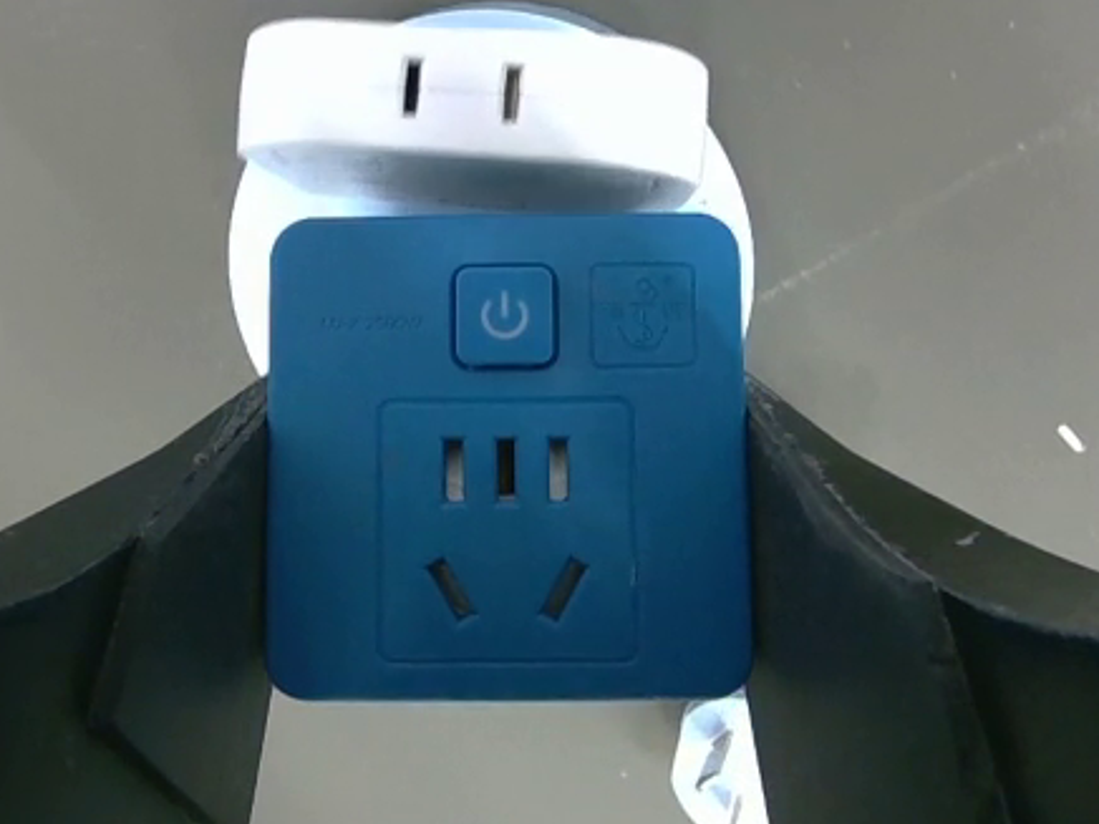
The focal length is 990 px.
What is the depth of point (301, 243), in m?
0.12
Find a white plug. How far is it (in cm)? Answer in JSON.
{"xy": [558, 117], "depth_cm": 12.2}
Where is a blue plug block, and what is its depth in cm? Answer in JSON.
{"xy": [507, 406], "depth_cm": 11.9}
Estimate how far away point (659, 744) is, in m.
0.25
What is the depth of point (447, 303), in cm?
12.1
